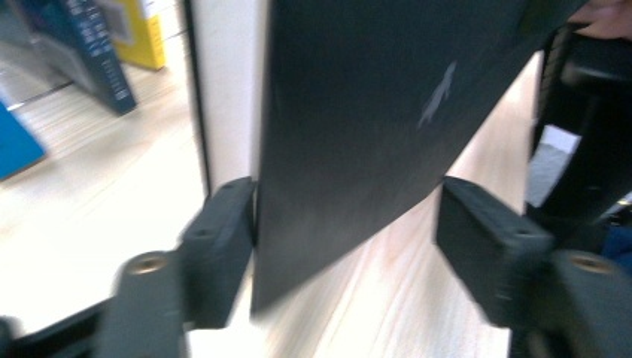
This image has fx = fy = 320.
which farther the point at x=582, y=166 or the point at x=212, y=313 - the point at x=582, y=166
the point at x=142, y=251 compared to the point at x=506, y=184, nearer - the point at x=142, y=251
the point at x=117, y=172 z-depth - 19 cm
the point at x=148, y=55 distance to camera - 25 cm
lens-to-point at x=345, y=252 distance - 18 cm
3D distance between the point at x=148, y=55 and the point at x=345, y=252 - 21 cm
